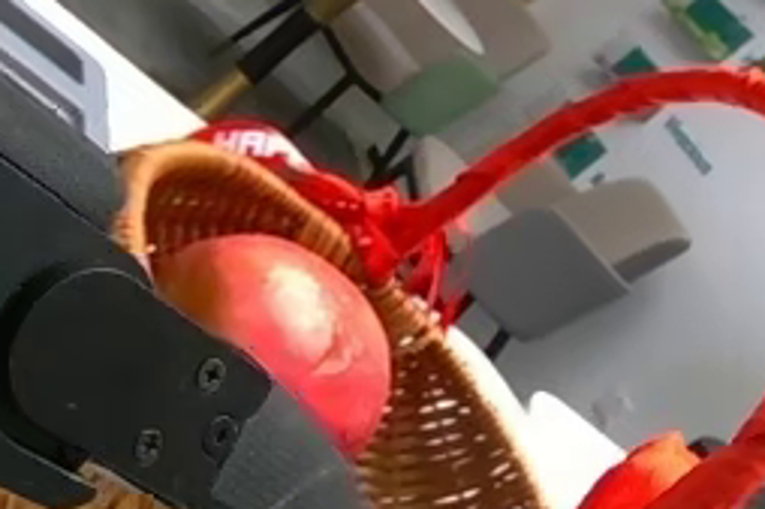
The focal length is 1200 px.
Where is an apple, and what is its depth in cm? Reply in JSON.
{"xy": [263, 290], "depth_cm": 28.9}
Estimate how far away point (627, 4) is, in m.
3.865
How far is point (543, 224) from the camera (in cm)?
289.5
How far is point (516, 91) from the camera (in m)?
3.989
